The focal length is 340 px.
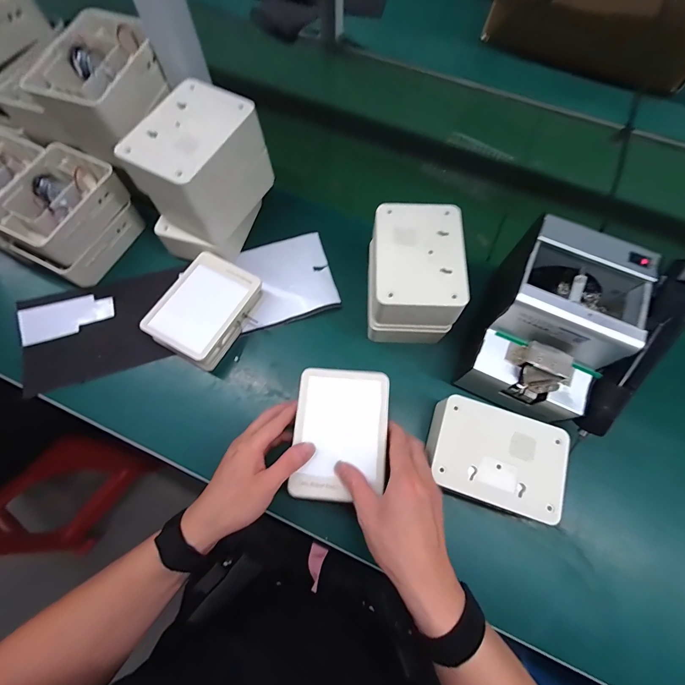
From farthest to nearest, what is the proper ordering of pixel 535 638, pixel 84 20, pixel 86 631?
1. pixel 84 20
2. pixel 535 638
3. pixel 86 631

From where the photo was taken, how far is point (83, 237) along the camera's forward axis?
45.0 centimetres

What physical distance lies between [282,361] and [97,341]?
258 millimetres

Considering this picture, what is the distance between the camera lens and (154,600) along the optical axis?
1.023 feet

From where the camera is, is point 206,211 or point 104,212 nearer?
point 206,211

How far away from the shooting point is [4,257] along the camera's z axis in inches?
20.45

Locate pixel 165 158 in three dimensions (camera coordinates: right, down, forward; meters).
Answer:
(-0.191, -0.199, 0.364)

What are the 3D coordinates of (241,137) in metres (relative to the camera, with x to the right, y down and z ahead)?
(-0.117, -0.238, 0.391)

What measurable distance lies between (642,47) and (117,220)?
0.969 m

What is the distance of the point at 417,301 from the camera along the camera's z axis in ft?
1.228

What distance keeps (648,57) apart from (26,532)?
1.640 meters

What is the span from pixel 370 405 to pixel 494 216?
0.415 meters

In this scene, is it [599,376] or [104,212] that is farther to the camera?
[104,212]

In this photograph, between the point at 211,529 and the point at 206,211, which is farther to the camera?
the point at 206,211

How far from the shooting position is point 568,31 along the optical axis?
2.171 ft

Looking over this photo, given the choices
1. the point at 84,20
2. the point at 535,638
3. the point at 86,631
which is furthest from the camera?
the point at 84,20

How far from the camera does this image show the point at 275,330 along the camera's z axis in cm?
47.4

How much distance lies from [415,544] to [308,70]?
0.859 m

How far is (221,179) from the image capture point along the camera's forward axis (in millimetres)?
397

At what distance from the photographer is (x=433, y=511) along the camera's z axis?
30.6cm

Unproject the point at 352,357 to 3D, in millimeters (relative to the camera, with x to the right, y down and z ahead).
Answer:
(13, 22, 475)

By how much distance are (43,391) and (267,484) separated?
1.133ft

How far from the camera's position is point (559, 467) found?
36.1 centimetres
